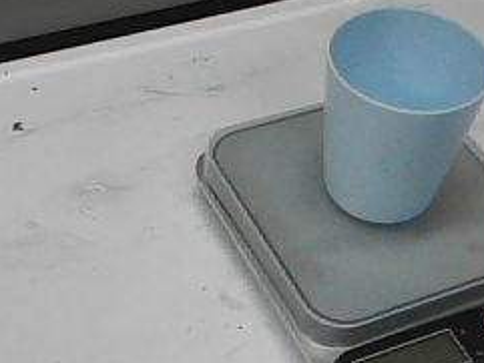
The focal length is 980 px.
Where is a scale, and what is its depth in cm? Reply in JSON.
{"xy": [438, 323], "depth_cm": 47.1}
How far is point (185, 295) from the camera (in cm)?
50.0
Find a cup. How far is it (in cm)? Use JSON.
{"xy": [410, 73], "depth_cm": 47.5}
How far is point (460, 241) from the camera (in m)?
0.49
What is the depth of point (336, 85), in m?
0.43
